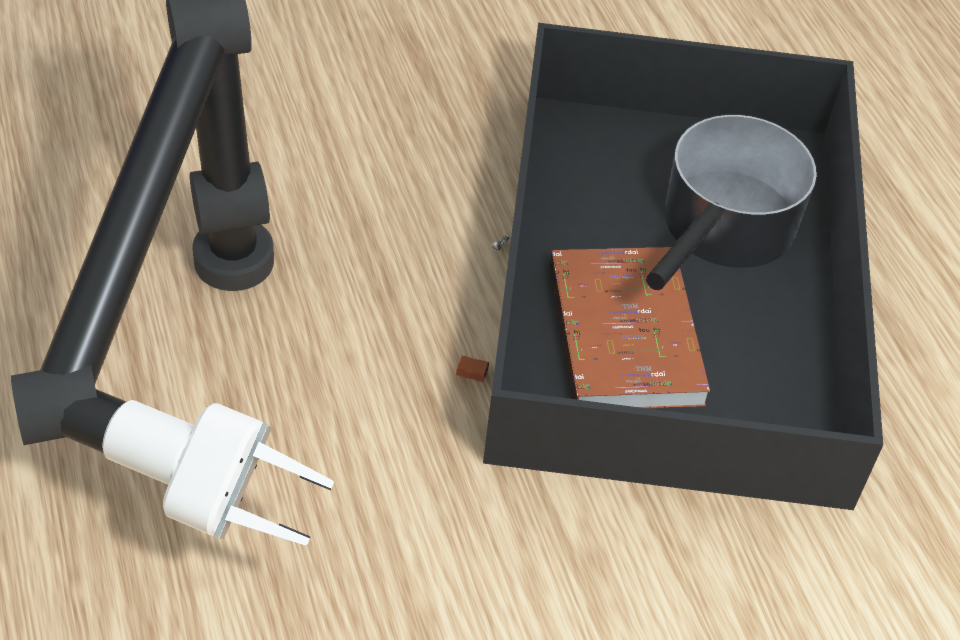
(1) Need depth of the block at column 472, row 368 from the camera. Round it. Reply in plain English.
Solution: The block at column 472, row 368 sits about 1.8 m away.
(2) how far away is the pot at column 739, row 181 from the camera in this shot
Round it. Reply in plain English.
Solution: Approximately 2.0 m.
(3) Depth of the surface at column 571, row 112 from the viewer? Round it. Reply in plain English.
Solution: The surface at column 571, row 112 sits about 2.1 m away.
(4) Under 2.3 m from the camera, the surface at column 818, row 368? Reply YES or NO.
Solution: YES
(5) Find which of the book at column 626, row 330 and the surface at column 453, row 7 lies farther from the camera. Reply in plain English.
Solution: Probably the surface at column 453, row 7.
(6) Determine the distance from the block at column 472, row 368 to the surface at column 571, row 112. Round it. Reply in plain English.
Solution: Around 0.5 m, point to point.
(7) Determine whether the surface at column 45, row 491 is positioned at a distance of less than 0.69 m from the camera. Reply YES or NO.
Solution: NO
